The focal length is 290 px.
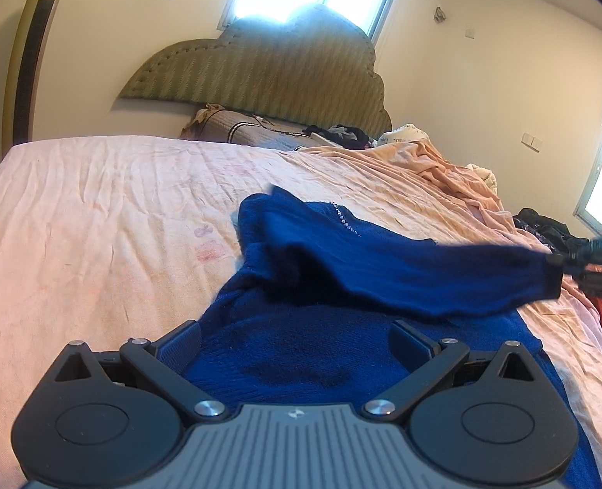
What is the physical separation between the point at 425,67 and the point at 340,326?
9.140 ft

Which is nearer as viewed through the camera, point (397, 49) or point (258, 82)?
point (258, 82)

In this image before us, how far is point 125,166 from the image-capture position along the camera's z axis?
0.995ft

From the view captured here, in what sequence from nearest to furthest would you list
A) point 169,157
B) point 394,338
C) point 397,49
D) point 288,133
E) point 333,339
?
point 394,338 < point 333,339 < point 169,157 < point 288,133 < point 397,49

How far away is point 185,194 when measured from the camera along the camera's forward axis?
0.960 ft

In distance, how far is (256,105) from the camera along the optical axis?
1396 millimetres

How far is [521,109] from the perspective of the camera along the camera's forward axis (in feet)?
5.158

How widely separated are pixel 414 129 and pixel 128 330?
1.141 metres

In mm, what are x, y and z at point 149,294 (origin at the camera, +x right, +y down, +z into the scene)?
(-94, 31, 159)

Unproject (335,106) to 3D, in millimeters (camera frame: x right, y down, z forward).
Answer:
(231, -912, 1747)

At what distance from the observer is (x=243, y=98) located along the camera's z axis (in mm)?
1322

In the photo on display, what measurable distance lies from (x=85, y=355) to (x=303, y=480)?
0.261 feet

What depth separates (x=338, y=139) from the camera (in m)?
1.267

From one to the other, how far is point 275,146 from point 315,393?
871 millimetres

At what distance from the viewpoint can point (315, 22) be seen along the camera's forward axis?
4.161 feet

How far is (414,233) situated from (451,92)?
7.476 feet

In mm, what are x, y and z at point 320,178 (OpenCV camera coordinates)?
(35, -120, 521)

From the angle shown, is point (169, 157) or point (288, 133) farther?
point (288, 133)

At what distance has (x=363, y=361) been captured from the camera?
0.156 m

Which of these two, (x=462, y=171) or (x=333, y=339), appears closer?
(x=333, y=339)

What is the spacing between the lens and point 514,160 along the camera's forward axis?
1.693m

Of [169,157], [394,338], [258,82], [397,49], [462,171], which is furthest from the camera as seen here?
[397,49]

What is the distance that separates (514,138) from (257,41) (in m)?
1.925
